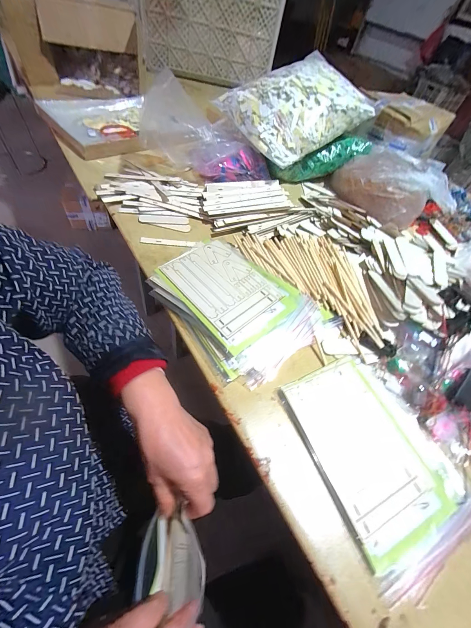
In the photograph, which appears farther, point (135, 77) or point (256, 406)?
point (135, 77)

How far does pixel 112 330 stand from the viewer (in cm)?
29.7

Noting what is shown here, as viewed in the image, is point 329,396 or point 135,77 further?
point 135,77

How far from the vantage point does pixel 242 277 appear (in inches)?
17.13

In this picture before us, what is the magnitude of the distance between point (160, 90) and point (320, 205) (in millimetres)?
441

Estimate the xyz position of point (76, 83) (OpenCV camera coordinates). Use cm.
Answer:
(-57.7, -83.7, 90.3)

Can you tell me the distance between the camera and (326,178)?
79.9 cm

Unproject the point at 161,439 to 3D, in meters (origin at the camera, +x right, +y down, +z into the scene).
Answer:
(-0.079, 0.135, 0.272)

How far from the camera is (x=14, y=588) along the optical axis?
0.157 m

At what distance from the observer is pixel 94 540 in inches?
12.23

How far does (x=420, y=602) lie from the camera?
0.264 metres

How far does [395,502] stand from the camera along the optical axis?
1.001ft

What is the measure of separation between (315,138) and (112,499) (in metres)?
0.828

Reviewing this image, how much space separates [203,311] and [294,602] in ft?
3.109

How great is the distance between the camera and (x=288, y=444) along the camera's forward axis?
33.3 centimetres

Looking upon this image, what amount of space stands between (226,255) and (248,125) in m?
0.387

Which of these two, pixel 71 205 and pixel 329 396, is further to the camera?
pixel 71 205

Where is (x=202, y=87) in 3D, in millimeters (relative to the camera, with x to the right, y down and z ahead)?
(-159, -1103, 1210)

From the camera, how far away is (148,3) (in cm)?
101.6

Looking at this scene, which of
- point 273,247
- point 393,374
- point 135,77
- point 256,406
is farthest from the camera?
point 135,77

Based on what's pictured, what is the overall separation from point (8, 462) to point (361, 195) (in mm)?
814

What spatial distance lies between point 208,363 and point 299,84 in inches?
27.25

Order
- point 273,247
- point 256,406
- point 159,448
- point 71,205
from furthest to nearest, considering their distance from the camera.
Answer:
point 71,205 > point 273,247 > point 256,406 > point 159,448
